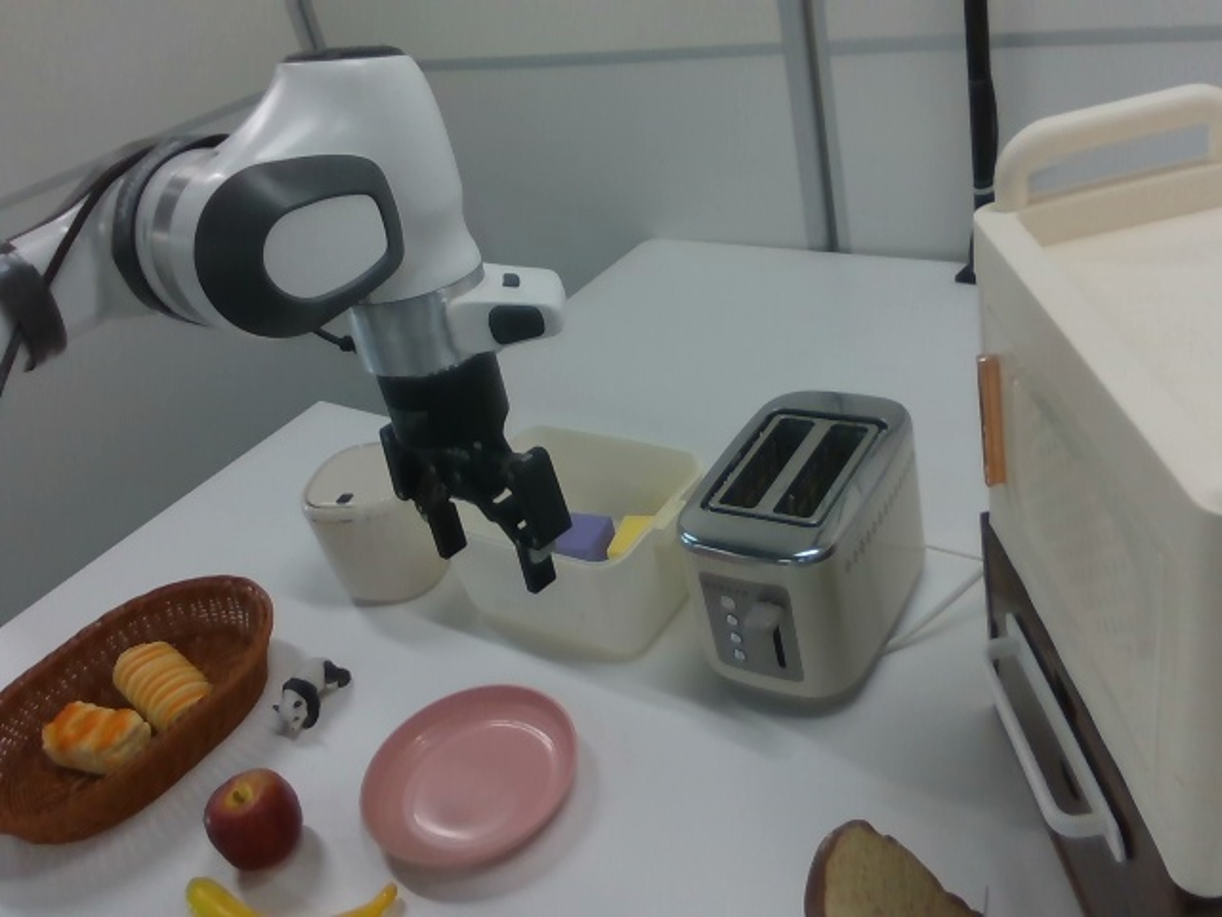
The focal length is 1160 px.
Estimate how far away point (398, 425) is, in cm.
71.9
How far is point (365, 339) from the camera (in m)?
0.68
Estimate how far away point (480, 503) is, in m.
0.74
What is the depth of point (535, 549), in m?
0.74
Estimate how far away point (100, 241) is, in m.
0.63
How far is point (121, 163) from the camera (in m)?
0.65
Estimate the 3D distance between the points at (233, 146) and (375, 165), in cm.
7.2
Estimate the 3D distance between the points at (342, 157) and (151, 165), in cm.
11.1
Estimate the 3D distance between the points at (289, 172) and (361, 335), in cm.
12.3
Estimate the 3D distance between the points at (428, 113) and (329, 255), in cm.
10.6
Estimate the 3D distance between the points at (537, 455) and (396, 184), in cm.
18.5
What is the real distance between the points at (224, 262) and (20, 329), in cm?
12.8
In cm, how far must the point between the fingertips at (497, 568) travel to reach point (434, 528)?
5.3
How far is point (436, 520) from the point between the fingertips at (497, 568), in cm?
5.5
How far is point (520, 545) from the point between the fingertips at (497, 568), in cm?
6.7
